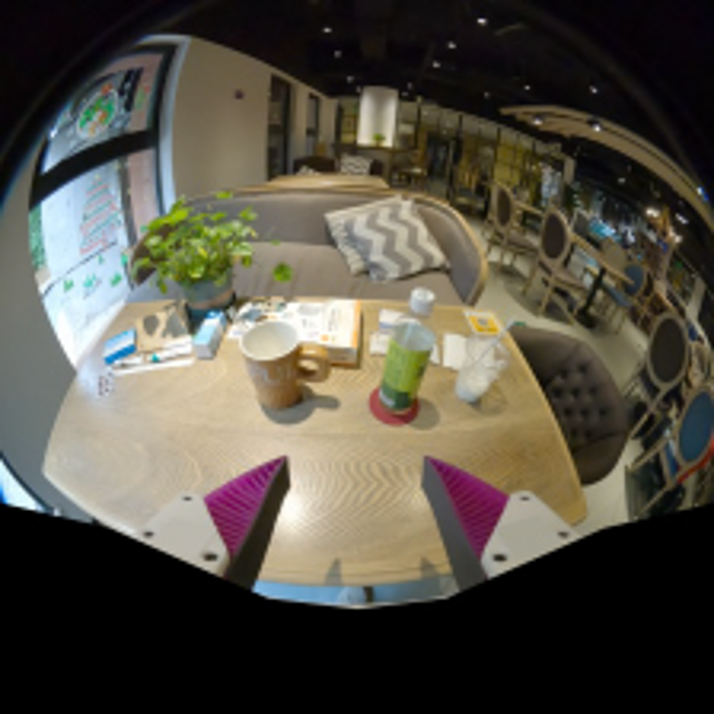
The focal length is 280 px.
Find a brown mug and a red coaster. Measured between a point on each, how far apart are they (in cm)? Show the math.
Brown mug: at (275, 361), depth ~ 37.0 cm
Red coaster: at (396, 419), depth ~ 46.5 cm
Gap in the image plane ~ 20.5 cm
Depth gap = 46.5 - 37.0 = 9.5 cm
Total distance = sqrt(gap in the image plane**2 + depth gap**2) = sqrt(20.5**2 + 9.5**2) = 22.6 cm
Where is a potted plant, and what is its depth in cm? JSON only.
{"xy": [199, 247], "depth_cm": 47.0}
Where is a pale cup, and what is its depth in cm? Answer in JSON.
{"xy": [479, 368], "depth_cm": 43.8}
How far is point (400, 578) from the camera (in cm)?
27.3
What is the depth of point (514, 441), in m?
0.439
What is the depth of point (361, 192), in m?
1.343
